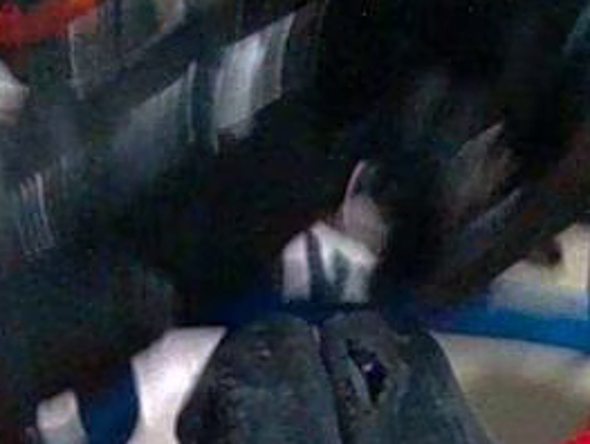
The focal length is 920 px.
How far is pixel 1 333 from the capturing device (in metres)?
0.086

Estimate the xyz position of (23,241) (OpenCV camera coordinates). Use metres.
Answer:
(-0.026, 0.002, 0.085)

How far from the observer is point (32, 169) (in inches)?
3.36

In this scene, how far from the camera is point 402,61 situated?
0.310 ft

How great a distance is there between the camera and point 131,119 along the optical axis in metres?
0.089

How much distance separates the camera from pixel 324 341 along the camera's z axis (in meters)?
0.089

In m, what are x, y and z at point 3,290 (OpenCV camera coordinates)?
(-0.028, 0.007, 0.085)

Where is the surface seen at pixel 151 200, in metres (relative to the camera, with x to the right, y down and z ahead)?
(-0.014, -0.002, 0.090)

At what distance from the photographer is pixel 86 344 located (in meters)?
0.090

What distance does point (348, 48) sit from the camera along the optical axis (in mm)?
94

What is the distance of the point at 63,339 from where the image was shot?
89 mm

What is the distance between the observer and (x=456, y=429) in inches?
2.82
